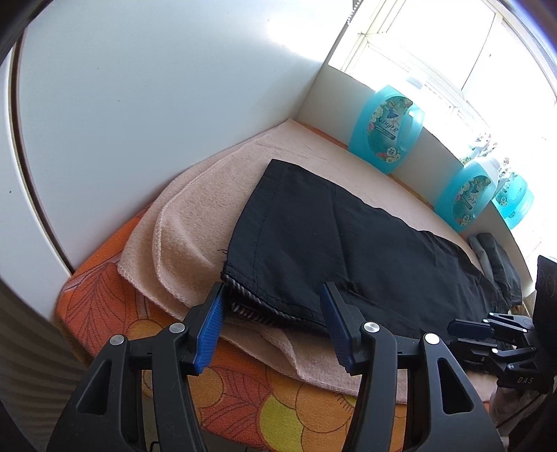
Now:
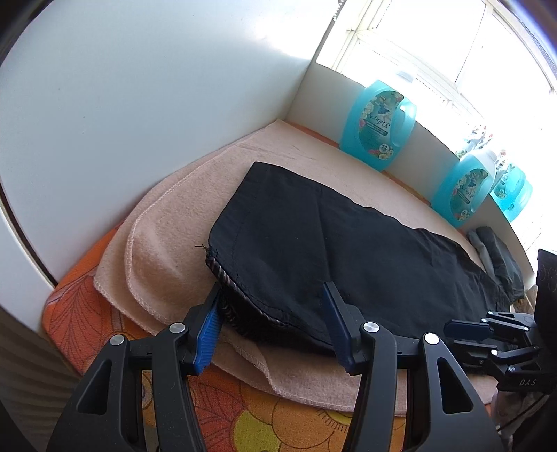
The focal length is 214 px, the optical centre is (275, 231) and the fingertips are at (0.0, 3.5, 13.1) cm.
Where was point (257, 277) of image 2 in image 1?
[277, 272]
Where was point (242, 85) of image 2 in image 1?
[261, 84]
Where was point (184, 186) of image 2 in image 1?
[206, 179]
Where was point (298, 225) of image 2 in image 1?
[316, 221]
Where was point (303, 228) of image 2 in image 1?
[320, 224]
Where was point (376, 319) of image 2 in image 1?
[385, 315]
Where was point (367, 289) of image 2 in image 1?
[380, 285]
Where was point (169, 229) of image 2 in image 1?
[193, 219]
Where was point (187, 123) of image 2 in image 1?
[210, 118]
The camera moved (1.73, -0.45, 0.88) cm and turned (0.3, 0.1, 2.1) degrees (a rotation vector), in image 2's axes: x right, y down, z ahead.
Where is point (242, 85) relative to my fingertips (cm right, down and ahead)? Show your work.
In image 1: (261, 84)
Lens distortion: too large to triangulate
Depth ≈ 23.1 cm
Right of the camera ≈ -4.2 cm
Down from the camera ≈ -19.2 cm
From the fingertips = (right, down, depth) - fingertips = (-4.2, -19.2, 23.1) - (0.0, 3.5, 13.1) = (-4.2, -22.7, 10.0) cm
Between the fingers? no
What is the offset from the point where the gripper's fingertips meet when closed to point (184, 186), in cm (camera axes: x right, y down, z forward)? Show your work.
In image 1: (206, 179)
Lens distortion: too large to triangulate
Depth ≈ 18.8 cm
Right of the camera ≈ -8.6 cm
Down from the camera ≈ -4.3 cm
From the fingertips = (right, down, depth) - fingertips = (-8.6, -4.3, 18.8) - (0.0, 3.5, 13.1) = (-8.6, -7.8, 5.7) cm
Between the fingers? no
